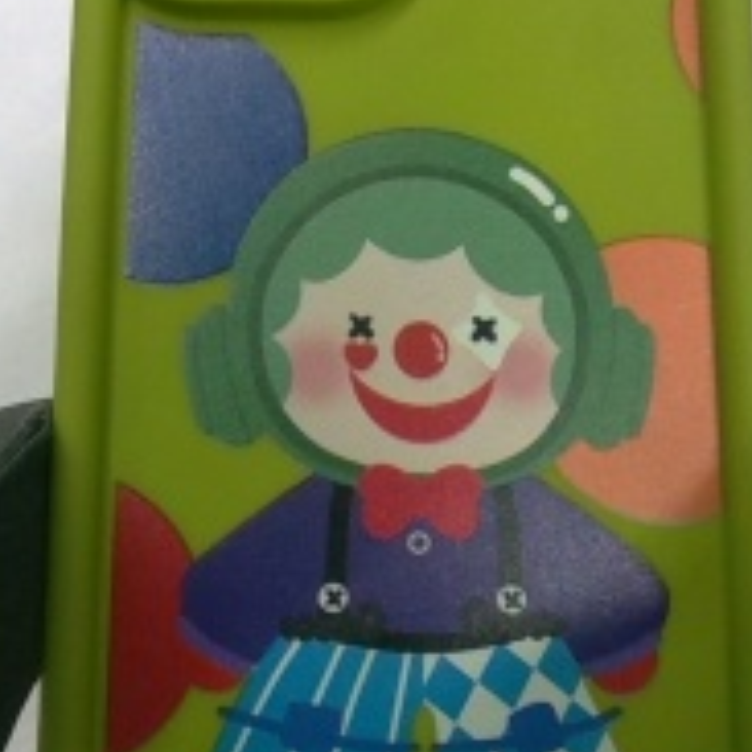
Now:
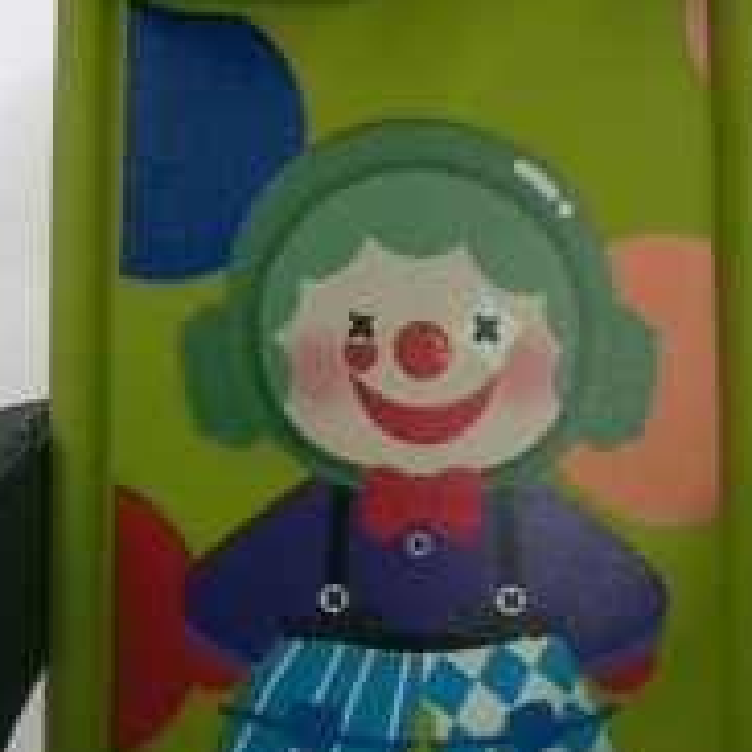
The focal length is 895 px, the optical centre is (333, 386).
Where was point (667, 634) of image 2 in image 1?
moved
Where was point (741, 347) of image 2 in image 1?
moved
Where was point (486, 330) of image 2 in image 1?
moved
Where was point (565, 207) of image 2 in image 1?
moved
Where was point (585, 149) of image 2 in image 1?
moved
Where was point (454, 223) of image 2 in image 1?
moved
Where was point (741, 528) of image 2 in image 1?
moved
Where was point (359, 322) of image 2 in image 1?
moved
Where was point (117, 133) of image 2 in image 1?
moved
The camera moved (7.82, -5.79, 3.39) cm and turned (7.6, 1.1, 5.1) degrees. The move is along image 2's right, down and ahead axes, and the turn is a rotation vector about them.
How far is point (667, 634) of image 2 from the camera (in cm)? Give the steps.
In image 1: it moved, so can't triangulate
Estimated depth ≈ 8.3 cm
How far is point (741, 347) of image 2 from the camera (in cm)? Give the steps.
In image 1: it moved, so can't triangulate
Estimated depth ≈ 8.5 cm
